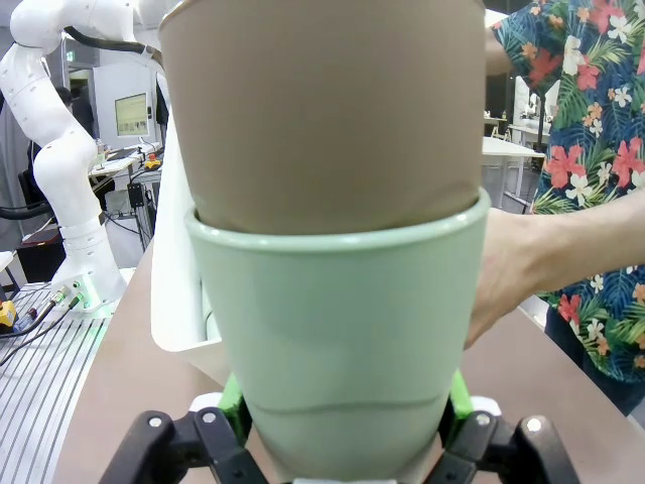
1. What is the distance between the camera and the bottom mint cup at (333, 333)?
7.2 centimetres
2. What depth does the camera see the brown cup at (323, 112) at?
5.7 centimetres
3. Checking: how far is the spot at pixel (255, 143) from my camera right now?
6.0 centimetres
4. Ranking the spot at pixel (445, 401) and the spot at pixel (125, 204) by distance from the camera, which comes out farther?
The spot at pixel (125, 204)
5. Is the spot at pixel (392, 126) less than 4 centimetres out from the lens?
No
